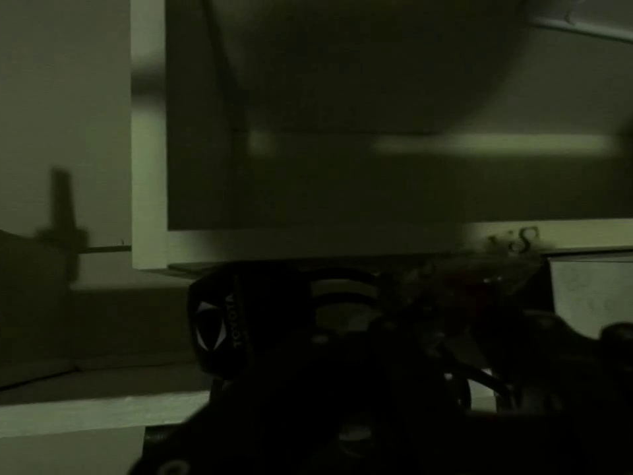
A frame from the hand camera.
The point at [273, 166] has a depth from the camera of 59 cm.
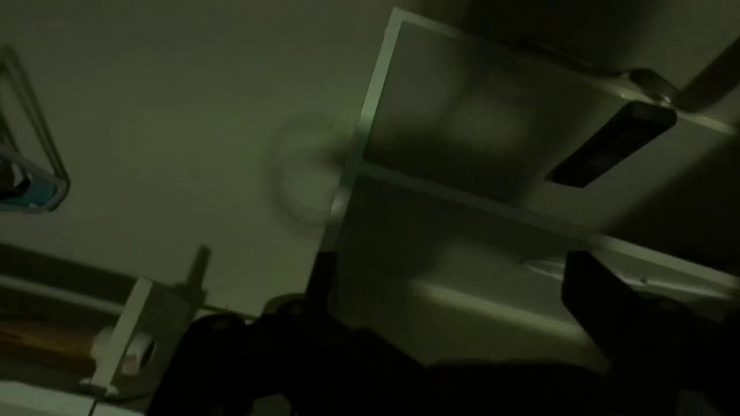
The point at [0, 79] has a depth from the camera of 68 cm.
